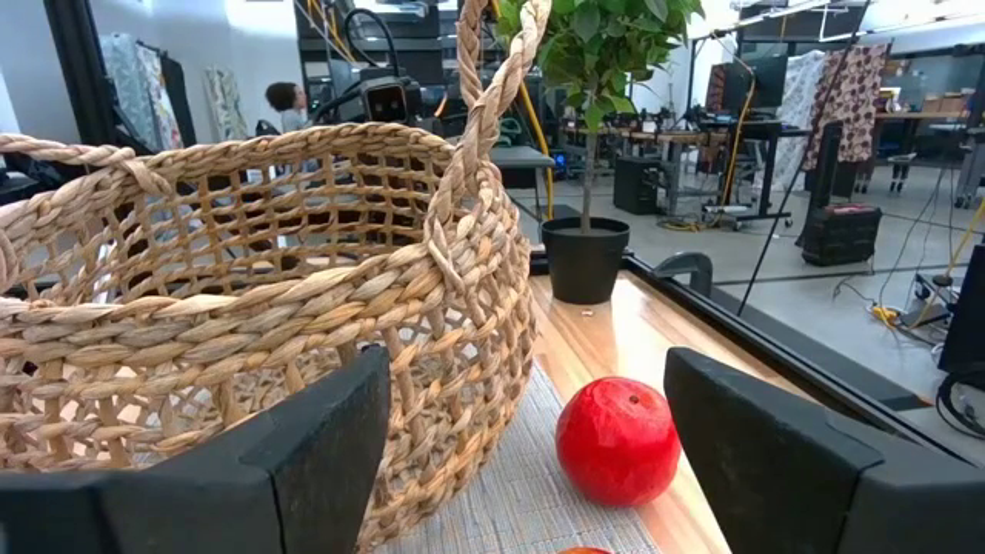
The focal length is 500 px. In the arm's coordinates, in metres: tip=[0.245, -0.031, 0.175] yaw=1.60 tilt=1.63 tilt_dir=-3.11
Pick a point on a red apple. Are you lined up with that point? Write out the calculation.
Red apple: at (617, 440)
Going straight down, the gripper lands: below the image
Error right in the image ~ 0.065 m
Error up in the image ~ 0.154 m
Image right, in the arm's axes = (cos(yaw), sin(yaw)) = (cos(1.60), sin(1.60)) = (-0.029, 1.000)
Image up, in the arm's axes = (-sin(yaw), cos(yaw)) = (-1.000, -0.029)
Move = error right * image right + error up * image up = 0.065 * (-0.029, 1.000) + 0.154 * (-1.000, -0.029) = (-0.156, 0.061) m
New position = tip + move = (0.245, -0.031) + (-0.156, 0.061) = (0.089, 0.030) m
Length of the move = sqrt((-0.156)**2 + 0.061**2) = 0.168 m
Lined up (within 0.02 m)? 0.168 >= 0.02, so no
